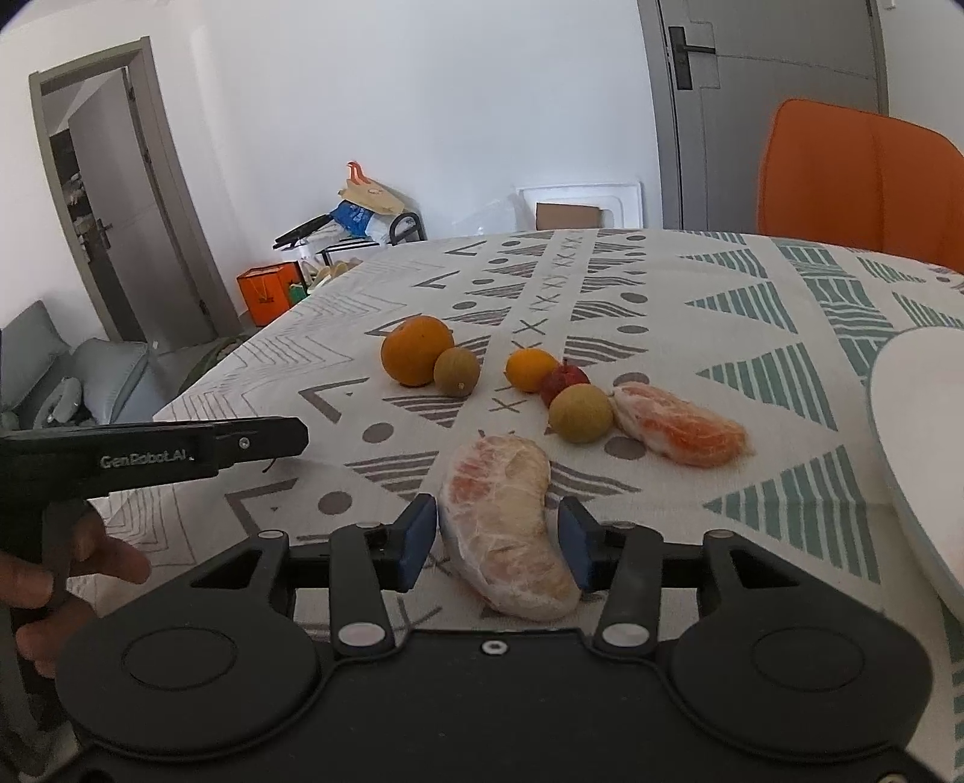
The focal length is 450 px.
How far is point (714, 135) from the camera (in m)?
1.192
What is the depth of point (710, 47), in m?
0.999
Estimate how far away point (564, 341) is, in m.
0.262
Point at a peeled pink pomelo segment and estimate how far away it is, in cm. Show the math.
Location: (497, 482)
Edges: (446, 545), (545, 522)
Apparent size = sqrt((545 - 446)^2 + (545 - 522)^2) = 102 px
Real size: about 3.0 cm
Distance = focal length * real size / apparent size = 450 * 3.0 / 102 = 13.2 cm
